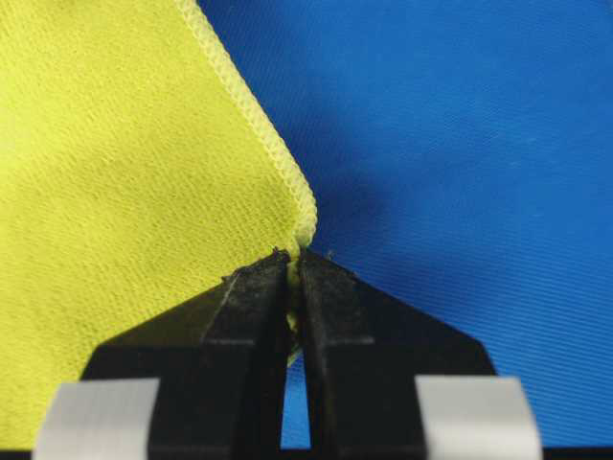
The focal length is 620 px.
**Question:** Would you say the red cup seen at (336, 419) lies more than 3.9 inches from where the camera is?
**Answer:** no red cup in view

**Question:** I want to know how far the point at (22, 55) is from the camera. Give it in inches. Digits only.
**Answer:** 7.5

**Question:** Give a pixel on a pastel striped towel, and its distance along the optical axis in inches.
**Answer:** not in frame

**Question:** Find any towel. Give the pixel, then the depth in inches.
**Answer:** (125, 192), 7.1 inches

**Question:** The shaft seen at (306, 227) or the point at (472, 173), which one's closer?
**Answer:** not in the image

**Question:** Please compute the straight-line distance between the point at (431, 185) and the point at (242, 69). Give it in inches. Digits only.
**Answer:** 3.0

